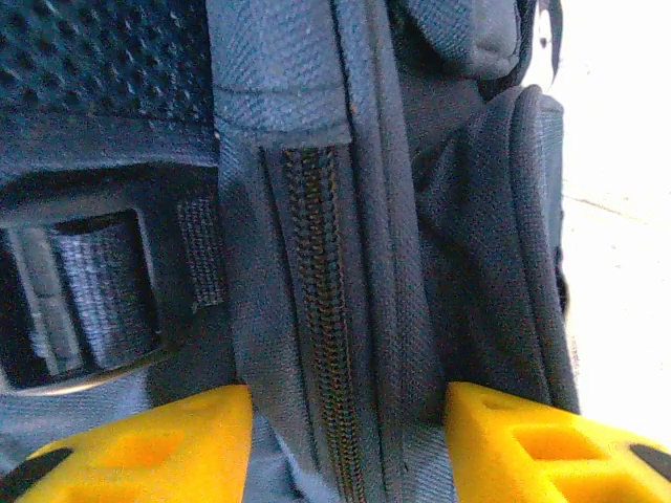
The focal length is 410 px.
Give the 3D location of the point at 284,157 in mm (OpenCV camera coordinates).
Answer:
(-10, -19, 84)

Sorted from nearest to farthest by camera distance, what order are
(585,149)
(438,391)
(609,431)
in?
(609,431)
(438,391)
(585,149)

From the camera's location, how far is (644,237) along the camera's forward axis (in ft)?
2.066

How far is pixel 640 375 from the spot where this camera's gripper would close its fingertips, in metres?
0.694

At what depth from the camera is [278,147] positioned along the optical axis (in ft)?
0.276

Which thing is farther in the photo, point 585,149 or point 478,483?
point 585,149

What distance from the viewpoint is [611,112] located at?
52.1 centimetres

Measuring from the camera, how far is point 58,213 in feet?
0.235

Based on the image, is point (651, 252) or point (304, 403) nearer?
point (304, 403)

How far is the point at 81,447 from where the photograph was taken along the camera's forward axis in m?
0.065

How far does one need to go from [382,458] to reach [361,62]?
0.281 ft

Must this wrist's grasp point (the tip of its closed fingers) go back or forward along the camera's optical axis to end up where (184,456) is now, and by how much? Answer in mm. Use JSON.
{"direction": "back", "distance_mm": 30}

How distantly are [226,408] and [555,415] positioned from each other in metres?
0.060

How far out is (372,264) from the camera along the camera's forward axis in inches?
3.13

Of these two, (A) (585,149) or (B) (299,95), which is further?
(A) (585,149)

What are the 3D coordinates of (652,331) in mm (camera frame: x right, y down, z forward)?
(474, 119, 603)

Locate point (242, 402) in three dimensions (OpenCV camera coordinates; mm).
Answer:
(-20, 33, 89)

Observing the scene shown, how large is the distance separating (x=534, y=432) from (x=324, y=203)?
5.6cm

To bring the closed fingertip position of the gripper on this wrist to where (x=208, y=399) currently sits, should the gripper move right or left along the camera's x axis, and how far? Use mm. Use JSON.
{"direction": "left", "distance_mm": 27}

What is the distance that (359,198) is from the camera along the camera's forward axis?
0.086m

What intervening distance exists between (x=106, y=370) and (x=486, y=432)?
2.84 inches

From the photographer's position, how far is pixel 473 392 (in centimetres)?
8.1

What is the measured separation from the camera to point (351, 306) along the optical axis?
81mm

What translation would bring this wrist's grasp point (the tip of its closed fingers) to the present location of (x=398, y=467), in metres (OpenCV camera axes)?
(0.013, 0.016, 0.002)

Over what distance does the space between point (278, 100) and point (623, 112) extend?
59.1cm

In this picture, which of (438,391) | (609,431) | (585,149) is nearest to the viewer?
(609,431)

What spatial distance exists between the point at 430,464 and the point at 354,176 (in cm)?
6.9
